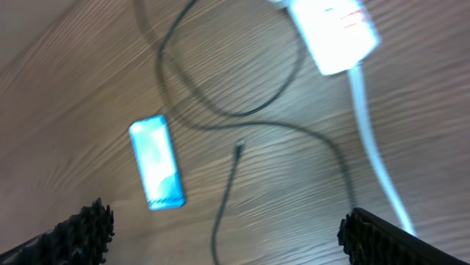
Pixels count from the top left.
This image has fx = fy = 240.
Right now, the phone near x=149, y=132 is 14 inches from the gripper tips.
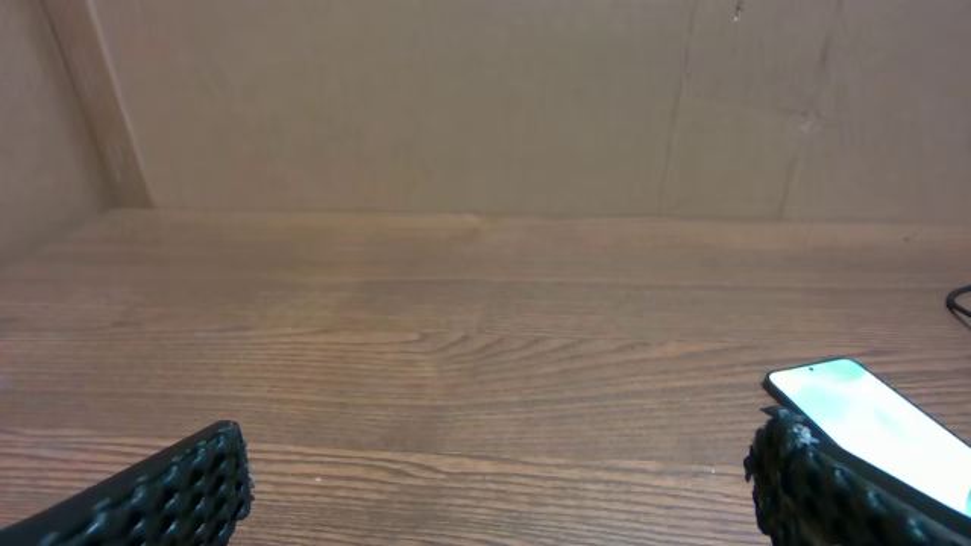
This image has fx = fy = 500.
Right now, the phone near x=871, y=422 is 13 inches from the gripper tips.
